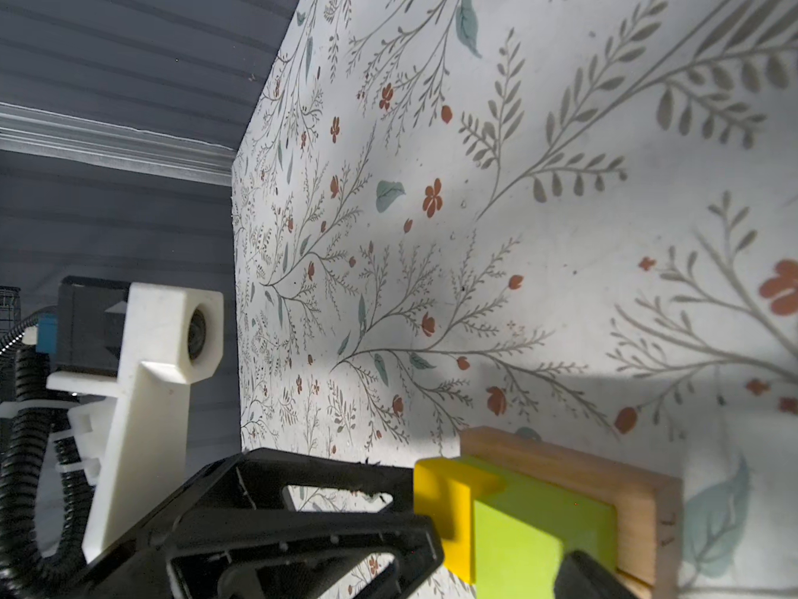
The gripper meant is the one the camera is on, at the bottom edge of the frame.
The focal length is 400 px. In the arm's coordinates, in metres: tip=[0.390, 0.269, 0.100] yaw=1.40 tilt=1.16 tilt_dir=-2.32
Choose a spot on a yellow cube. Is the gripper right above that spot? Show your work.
Yellow cube: pixel (452, 482)
Spot straight below the gripper: (493, 535)
Gap right in the image ~ -0.018 m
Gap up in the image ~ 0.009 m
Image right, in the arm's axes = (cos(yaw), sin(yaw)) = (cos(1.40), sin(1.40)) = (0.170, 0.985)
Image up, in the arm's axes = (-sin(yaw), cos(yaw)) = (-0.985, 0.170)
Move = gap right * image right + gap up * image up = -0.018 * (0.170, 0.985) + 0.009 * (-0.985, 0.170) = (-0.012, -0.016) m
Goal = tip + move = (0.390, 0.269) + (-0.012, -0.016) = (0.378, 0.253) m
Length of the move = sqrt((-0.012)**2 + (-0.016)**2) = 0.02000 m
Lined up (within 0.02 m)? 0.02000 >= 0.02, so no
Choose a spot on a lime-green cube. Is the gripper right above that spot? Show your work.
Lime-green cube: pixel (535, 522)
Spot straight below the gripper: (493, 535)
Gap right in the image ~ 0.012 m
Gap up in the image ~ 0.006 m
Image right, in the arm's axes = (cos(yaw), sin(yaw)) = (cos(1.40), sin(1.40)) = (0.170, 0.985)
Image up, in the arm's axes = (-sin(yaw), cos(yaw)) = (-0.985, 0.170)
Move = gap right * image right + gap up * image up = 0.012 * (0.170, 0.985) + 0.006 * (-0.985, 0.170) = (-0.004, 0.013) m
Goal = tip + move = (0.390, 0.269) + (-0.004, 0.013) = (0.386, 0.282) m
Length of the move = sqrt((-0.004)**2 + 0.013**2) = 0.014 m
Lined up (within 0.02 m)? 0.014 < 0.02, so yes
